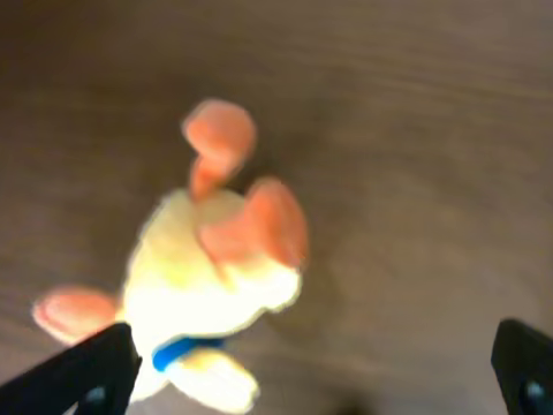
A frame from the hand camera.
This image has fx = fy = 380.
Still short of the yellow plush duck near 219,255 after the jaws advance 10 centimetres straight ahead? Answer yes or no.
No
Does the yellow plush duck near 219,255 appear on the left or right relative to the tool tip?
Left
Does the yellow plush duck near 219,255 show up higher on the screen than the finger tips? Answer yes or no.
Yes
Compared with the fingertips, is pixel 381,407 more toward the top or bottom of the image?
Bottom
